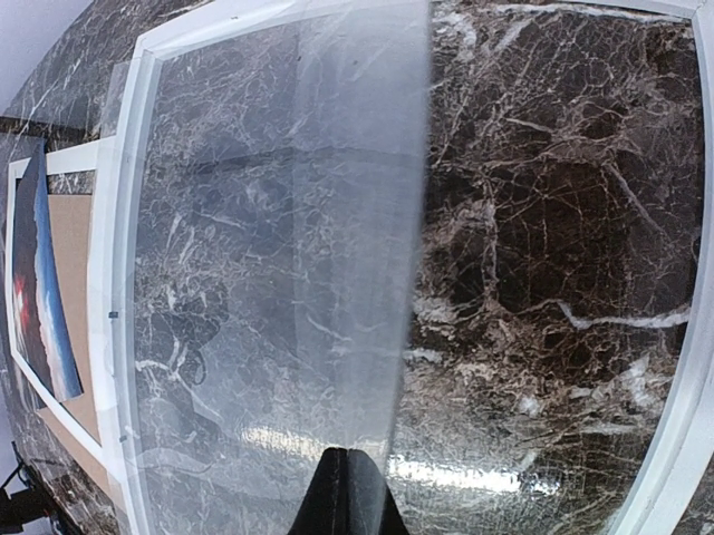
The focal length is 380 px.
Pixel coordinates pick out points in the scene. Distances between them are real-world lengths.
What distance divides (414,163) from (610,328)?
0.314 feet

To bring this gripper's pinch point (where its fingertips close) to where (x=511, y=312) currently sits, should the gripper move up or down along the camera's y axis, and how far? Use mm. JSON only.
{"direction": "up", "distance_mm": 36}

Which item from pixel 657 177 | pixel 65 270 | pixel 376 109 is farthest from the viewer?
pixel 65 270

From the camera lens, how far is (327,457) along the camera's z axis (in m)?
0.084

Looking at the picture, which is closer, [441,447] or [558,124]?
[558,124]

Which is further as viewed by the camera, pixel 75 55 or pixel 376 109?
pixel 75 55

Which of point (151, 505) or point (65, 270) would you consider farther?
point (65, 270)

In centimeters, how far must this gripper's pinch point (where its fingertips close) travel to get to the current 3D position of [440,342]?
6.3

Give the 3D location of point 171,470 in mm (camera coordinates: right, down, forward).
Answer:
(-129, 149, 233)

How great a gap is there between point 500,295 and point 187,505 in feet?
0.848

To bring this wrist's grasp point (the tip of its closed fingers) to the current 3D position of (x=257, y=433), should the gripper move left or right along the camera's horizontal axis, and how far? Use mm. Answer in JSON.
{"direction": "left", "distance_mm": 48}

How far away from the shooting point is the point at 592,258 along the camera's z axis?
11.3cm

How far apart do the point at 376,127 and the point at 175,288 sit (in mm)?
147

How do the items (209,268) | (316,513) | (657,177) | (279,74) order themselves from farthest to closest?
(209,268), (279,74), (657,177), (316,513)

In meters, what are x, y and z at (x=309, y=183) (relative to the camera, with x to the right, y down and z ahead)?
(-0.016, -0.037, 0.164)

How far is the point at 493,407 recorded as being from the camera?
13.1 centimetres

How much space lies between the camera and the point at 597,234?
4.42 inches

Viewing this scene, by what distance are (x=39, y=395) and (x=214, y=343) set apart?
0.397m

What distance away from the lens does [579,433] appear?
0.116 meters

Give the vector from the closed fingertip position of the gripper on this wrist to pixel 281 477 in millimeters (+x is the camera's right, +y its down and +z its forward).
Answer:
(-35, 60, 89)

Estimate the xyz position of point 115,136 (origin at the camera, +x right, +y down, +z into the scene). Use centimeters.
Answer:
(-17.2, -9.8, 23.7)

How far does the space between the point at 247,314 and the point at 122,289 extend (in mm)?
122

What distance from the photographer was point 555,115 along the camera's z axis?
0.116m

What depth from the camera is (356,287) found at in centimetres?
15.6

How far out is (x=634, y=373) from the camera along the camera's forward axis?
0.106 meters

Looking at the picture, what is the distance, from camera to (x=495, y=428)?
131mm

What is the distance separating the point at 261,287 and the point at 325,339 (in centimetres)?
4.1
